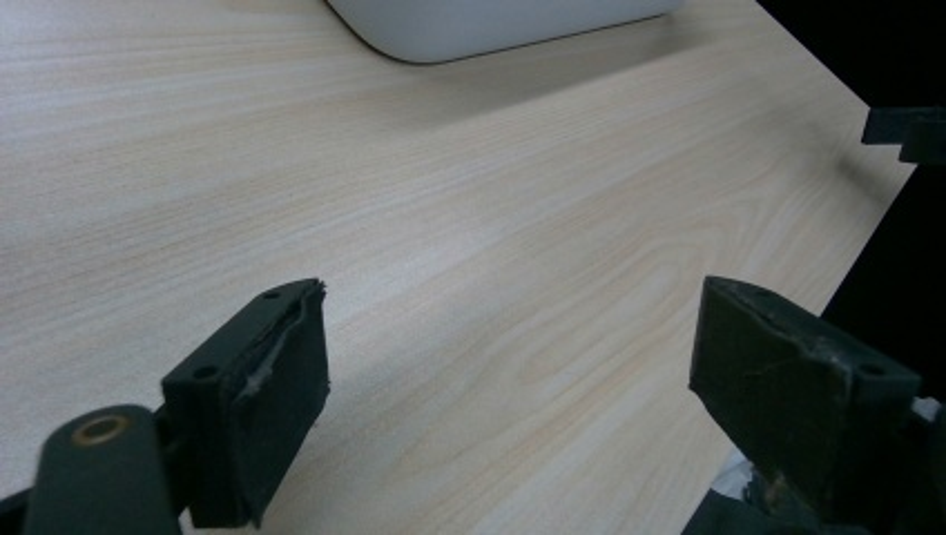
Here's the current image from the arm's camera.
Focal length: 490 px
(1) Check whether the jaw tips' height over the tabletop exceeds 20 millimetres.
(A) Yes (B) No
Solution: A
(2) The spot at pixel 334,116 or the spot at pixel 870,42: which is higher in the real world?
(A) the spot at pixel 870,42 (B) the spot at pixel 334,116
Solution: A
